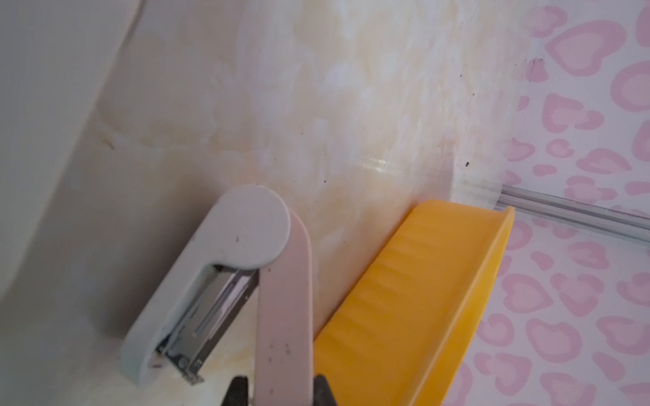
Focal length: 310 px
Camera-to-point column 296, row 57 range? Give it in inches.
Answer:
4.8 inches
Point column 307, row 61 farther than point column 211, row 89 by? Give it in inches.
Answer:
1.3 inches
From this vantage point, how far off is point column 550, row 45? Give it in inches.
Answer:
19.7 inches
